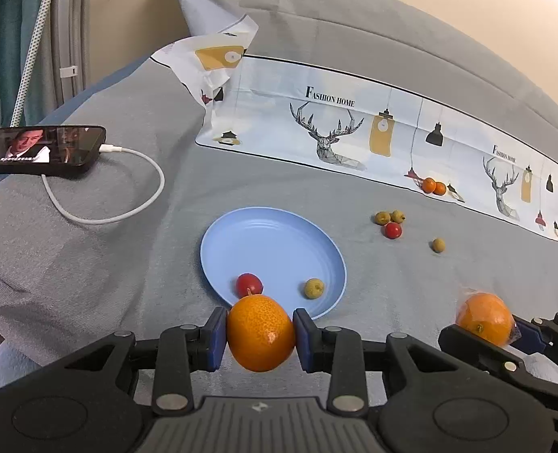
The estimated depth of the surface at [174, 370] from the camera is 0.070 m.
Looking at the surface at [227, 126] and the surface at [459, 391], what sits nearer the lens is the surface at [459, 391].
The surface at [284, 292] and the surface at [406, 50] sit about 0.669 m from each other.
The 3D distance between the surface at [174, 370] and the surface at [227, 126] comes to 0.674 m.
Between the surface at [41, 441] and the surface at [64, 84], the one that comes first in depth is the surface at [41, 441].
